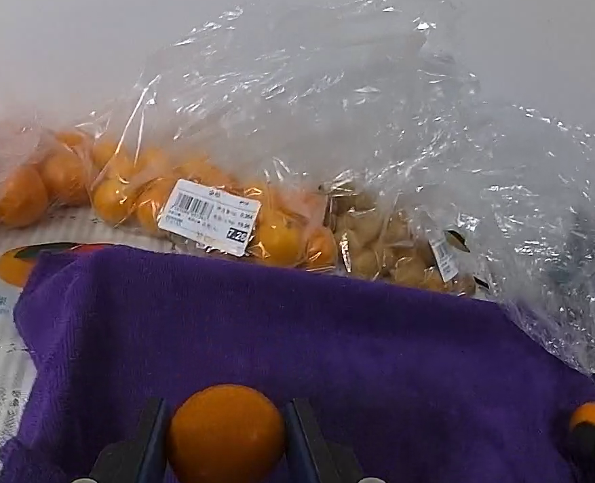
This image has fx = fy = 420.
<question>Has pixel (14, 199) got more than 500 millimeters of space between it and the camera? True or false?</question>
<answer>False</answer>
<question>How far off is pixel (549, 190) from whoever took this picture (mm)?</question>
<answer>Roughly 285 millimeters</answer>
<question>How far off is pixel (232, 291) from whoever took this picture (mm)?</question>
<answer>Roughly 200 millimeters</answer>
